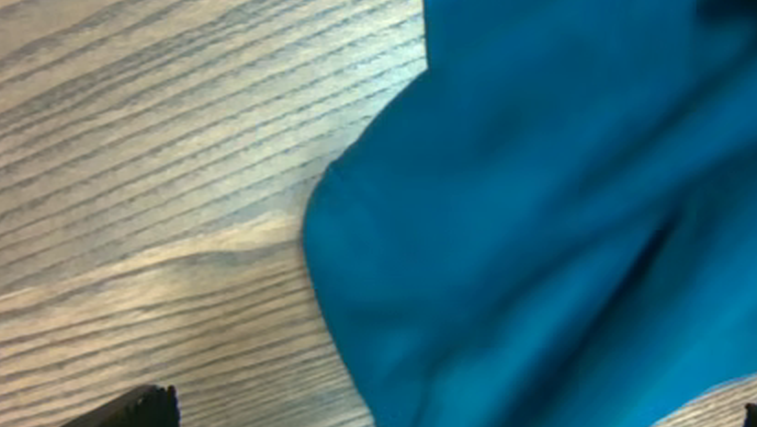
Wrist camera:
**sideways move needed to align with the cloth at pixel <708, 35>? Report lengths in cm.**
right by 10

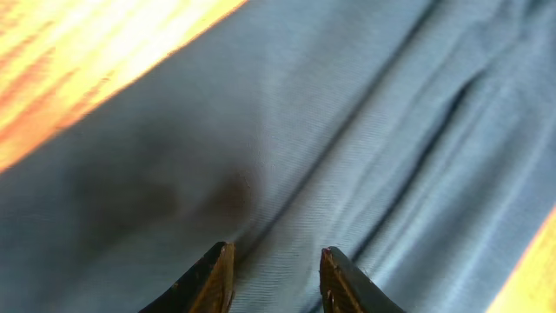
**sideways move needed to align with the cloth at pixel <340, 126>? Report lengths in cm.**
right by 3

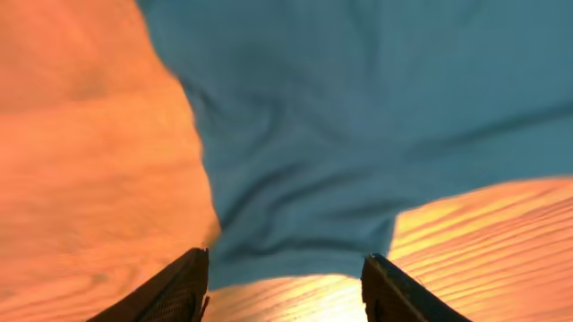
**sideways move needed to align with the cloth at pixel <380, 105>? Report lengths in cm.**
right by 9

